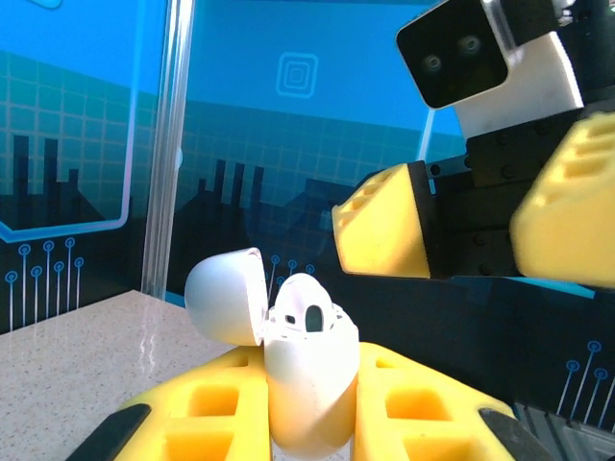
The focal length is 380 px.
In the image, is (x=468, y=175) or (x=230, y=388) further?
(x=468, y=175)

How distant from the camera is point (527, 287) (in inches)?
22.73

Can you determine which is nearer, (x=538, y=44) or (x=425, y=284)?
(x=538, y=44)

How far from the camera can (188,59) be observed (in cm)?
74.3

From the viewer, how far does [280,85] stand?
687mm

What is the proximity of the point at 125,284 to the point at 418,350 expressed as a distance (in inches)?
23.14

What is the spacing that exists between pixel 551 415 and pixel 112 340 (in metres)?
0.697

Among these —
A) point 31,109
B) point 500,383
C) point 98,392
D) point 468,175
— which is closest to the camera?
point 468,175

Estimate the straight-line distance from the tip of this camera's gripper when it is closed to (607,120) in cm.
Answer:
11.7

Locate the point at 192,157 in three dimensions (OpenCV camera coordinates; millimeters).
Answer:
(-237, -150, 770)

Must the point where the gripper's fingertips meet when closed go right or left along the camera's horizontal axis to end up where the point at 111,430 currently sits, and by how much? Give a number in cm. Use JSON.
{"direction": "left", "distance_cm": 3.3}

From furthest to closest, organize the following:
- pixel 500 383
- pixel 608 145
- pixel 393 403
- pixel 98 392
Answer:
1. pixel 500 383
2. pixel 98 392
3. pixel 608 145
4. pixel 393 403

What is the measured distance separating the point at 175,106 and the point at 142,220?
0.798ft

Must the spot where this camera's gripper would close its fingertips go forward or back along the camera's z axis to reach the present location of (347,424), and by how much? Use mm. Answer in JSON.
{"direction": "back", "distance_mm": 18}

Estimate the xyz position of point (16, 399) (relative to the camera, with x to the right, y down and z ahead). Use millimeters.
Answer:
(-340, 198, 433)

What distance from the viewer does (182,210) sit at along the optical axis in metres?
0.794

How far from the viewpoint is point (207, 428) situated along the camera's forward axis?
6.1cm

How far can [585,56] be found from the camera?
13.9cm

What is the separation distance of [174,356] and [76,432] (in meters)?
0.180

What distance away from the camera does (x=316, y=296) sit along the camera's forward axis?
79 mm

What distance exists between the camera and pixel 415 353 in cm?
65.2

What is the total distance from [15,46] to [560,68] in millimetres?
636

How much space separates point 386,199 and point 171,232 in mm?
721

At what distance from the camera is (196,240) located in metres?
0.791

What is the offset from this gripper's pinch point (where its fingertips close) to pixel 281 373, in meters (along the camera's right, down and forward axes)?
(-0.006, -0.006, -0.020)

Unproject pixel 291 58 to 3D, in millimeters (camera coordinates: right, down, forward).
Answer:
(-29, -311, 673)

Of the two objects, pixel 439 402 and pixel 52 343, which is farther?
pixel 52 343
